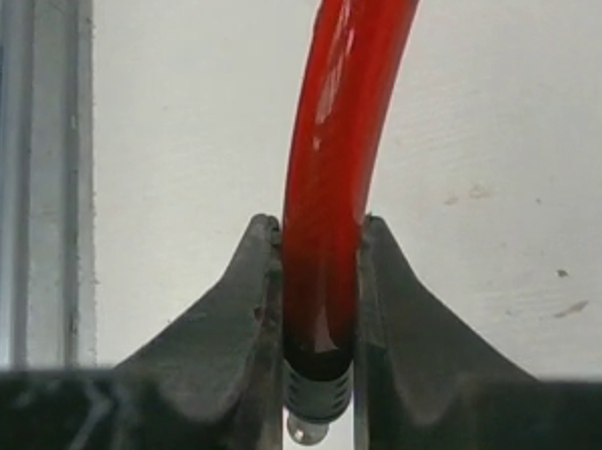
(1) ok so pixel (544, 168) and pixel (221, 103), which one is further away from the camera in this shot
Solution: pixel (221, 103)
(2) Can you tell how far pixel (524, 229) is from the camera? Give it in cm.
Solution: 36.3 cm
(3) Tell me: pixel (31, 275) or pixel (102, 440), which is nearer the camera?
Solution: pixel (102, 440)
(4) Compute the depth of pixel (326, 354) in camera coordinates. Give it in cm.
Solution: 12.6 cm
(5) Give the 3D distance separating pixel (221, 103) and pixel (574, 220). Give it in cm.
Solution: 19.2 cm
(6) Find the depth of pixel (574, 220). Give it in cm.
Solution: 35.8 cm
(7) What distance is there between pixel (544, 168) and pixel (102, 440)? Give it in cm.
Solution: 35.4 cm
